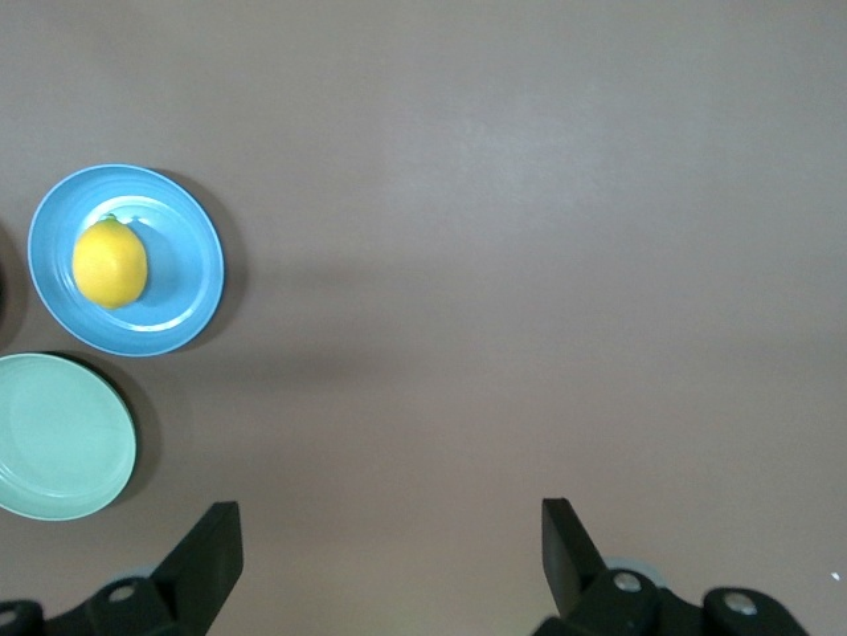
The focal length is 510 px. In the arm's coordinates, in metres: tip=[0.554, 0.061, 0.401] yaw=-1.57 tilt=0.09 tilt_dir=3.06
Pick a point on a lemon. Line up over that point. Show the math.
Lemon: at (110, 257)
Where the gripper would land: (415, 301)
Offset right in the picture: about -0.289 m
Offset up in the picture: about 0.055 m
Picture right, in the arm's axes = (cos(yaw), sin(yaw)) = (cos(-1.57), sin(-1.57)) = (0.001, -1.000)
Picture up, in the arm's axes = (-sin(yaw), cos(yaw)) = (1.000, 0.001)
Move = offset right * picture right + offset up * picture up = -0.289 * (0.001, -1.000) + 0.055 * (1.000, 0.001) = (0.055, 0.289) m
Goal = tip + move = (0.554, 0.061) + (0.055, 0.289) = (0.609, 0.350) m
Length of the move = sqrt(0.055^2 + 0.289^2) = 0.294 m
Lined up to begin with (within 0.02 m)? 0.294 >= 0.02, so no
